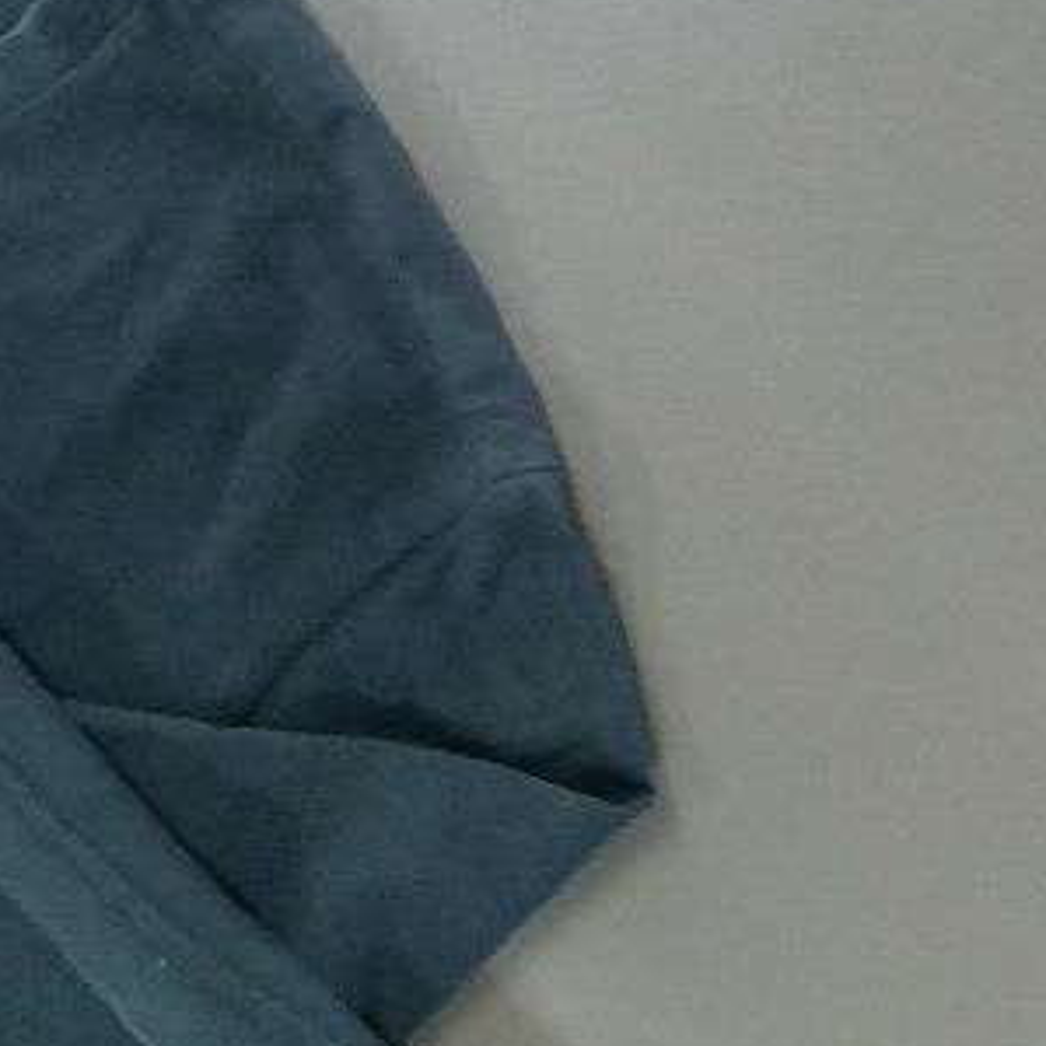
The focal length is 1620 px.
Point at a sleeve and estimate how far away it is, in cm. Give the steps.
Location: (446, 750)
Edge pixels: (226, 883), (628, 656)
Size in the image = √((628 − 226)² + (883 − 656)²) = 462 px
Actual size ≈ 9.1 cm
Depth = focal length × actual size / size in the image = 1620 × 9.1 / 462 = 31.9 cm
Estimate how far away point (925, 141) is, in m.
0.29
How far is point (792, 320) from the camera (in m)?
0.29
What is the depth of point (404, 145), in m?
0.32
